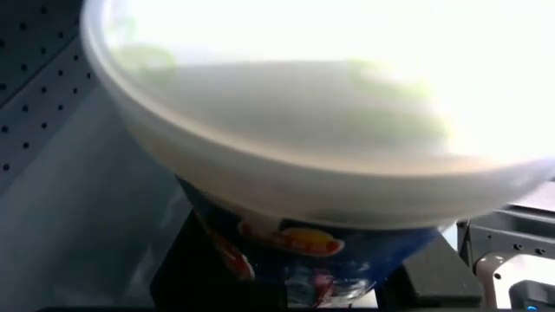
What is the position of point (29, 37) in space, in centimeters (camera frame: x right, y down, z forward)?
(-22.7, -11.5, 26.2)

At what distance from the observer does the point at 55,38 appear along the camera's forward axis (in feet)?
0.936

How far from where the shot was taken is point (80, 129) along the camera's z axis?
1.000ft

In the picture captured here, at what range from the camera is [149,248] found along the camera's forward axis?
23.1cm

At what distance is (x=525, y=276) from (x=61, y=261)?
0.503 metres

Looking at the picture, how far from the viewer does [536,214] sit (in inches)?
15.48

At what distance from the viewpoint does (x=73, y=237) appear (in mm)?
237

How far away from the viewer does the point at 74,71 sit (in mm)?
311

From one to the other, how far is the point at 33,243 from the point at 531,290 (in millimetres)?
535

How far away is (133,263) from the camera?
0.740 feet

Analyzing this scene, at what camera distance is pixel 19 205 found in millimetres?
252

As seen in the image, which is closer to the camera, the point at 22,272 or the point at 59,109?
the point at 22,272

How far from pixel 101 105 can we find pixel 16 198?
0.124m

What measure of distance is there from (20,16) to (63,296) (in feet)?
0.798

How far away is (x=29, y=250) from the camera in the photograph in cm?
23.2

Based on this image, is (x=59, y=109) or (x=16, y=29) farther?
(x=59, y=109)

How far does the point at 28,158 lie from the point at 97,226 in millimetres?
110

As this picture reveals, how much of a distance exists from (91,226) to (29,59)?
0.556 ft

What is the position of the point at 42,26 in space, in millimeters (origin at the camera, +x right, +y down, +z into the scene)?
(-224, -131, 273)

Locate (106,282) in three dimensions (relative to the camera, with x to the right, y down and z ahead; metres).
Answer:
(-0.130, 0.092, 0.218)
